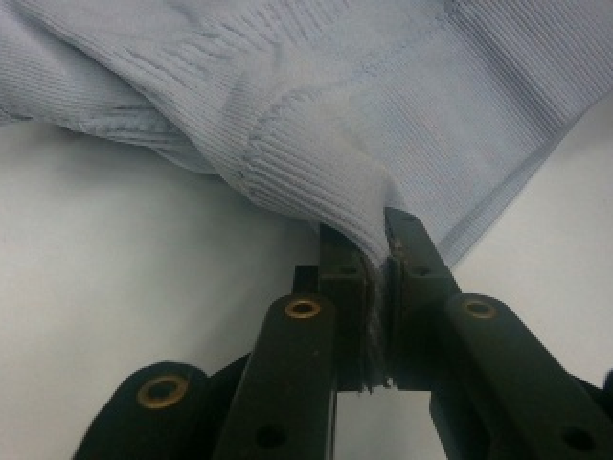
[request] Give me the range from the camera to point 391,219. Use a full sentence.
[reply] Point 391,219 sits 0.099 m from the camera.
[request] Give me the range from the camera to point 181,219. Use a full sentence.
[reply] Point 181,219 sits 0.138 m from the camera.
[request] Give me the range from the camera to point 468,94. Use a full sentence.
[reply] Point 468,94 sits 0.144 m from the camera.
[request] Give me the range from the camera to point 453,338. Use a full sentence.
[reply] Point 453,338 sits 0.066 m from the camera.
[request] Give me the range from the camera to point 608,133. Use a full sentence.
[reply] Point 608,133 sits 0.155 m from the camera.
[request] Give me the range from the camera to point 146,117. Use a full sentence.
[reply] Point 146,117 sits 0.114 m from the camera.
